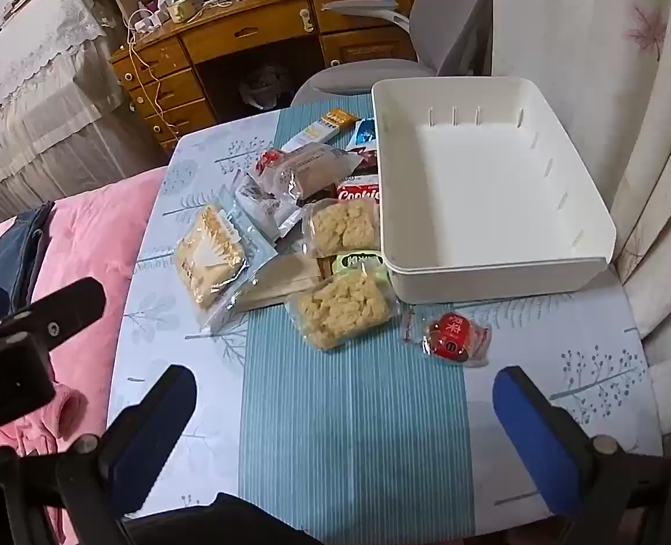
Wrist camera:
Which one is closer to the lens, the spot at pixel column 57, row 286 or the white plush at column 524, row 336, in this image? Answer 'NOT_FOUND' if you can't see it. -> NOT_FOUND
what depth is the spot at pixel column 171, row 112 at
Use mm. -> 1286
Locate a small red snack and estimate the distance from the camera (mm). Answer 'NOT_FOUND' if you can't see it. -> column 453, row 338, 316 mm
